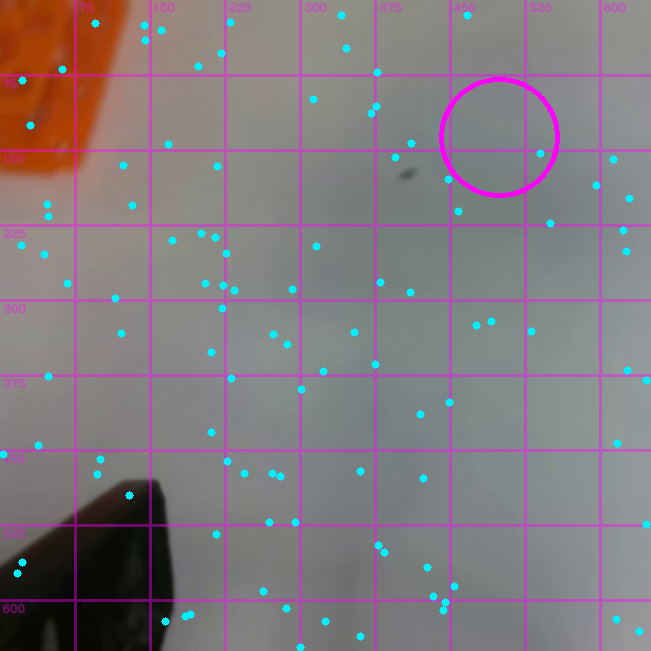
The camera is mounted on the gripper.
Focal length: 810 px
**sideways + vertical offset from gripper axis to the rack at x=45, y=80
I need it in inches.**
6.8 to the left; 1.5 up

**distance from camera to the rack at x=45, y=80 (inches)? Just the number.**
14.3

